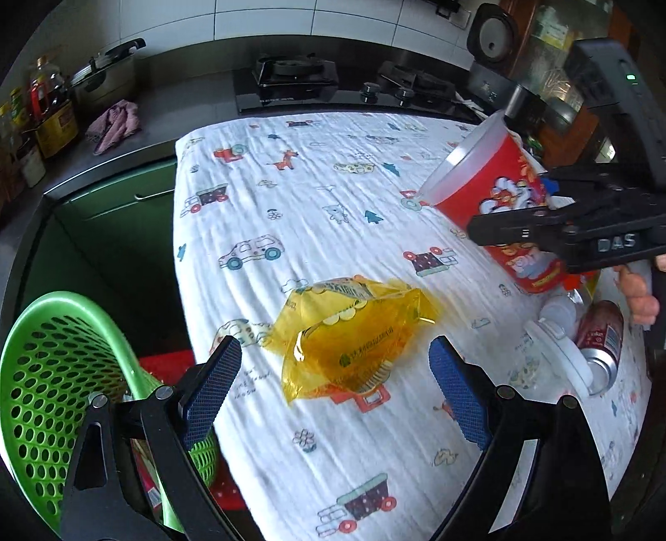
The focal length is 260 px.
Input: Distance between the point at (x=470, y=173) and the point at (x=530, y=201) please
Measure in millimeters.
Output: My estimate is 43 millimeters.
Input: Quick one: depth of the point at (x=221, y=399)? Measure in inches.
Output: Around 3.4 inches.
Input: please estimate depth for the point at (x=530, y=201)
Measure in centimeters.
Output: Roughly 11.3 centimeters from the viewpoint.
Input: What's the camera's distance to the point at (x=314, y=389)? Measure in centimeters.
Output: 12.0 centimeters or so.
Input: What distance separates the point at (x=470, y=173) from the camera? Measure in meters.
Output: Roughly 0.115 meters from the viewpoint.
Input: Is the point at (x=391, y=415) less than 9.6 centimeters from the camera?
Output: No.
